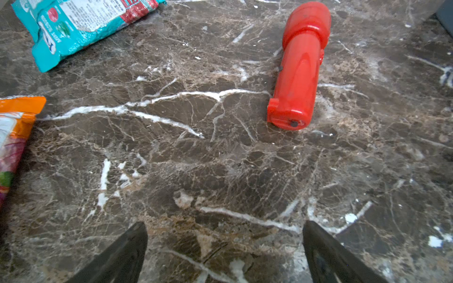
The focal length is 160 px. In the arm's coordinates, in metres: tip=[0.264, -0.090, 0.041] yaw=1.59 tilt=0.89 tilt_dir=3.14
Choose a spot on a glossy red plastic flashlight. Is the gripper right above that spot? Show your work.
Glossy red plastic flashlight: at (307, 30)
Spot straight below the gripper: (223, 227)
Gap right in the image ≈ 0.081 m
Gap up in the image ≈ 0.163 m
Image right, in the arm's axes = (cos(yaw), sin(yaw)) = (cos(1.59), sin(1.59)) = (-0.019, 1.000)
Image up, in the arm's axes = (-sin(yaw), cos(yaw)) = (-1.000, -0.019)
Move = gap right × image right + gap up × image up = 0.081 × (-0.019, 1.000) + 0.163 × (-1.000, -0.019) = (-0.165, 0.078) m
Goal = tip + move = (0.264, -0.090) + (-0.165, 0.078) = (0.099, -0.012) m
Distance to move = √((-0.165)² + 0.078²) = 0.183 m
Lined up (within 0.02 m)? 0.183 ≥ 0.02, so no
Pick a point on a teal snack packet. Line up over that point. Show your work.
Teal snack packet: at (65, 25)
Spot straight below the gripper: (223, 227)
Gap right in the image ≈ -0.179 m
Gap up in the image ≈ 0.192 m
Image right, in the arm's axes = (cos(yaw), sin(yaw)) = (cos(1.59), sin(1.59)) = (-0.019, 1.000)
Image up, in the arm's axes = (-sin(yaw), cos(yaw)) = (-1.000, -0.019)
Move = gap right × image right + gap up × image up = -0.179 × (-0.019, 1.000) + 0.192 × (-1.000, -0.019) = (-0.189, -0.183) m
Goal = tip + move = (0.264, -0.090) + (-0.189, -0.183) = (0.075, -0.273) m
Distance to move = √((-0.189)² + (-0.183)²) = 0.263 m
Already lined up (within 0.02 m)? 0.263 ≥ 0.02, so no
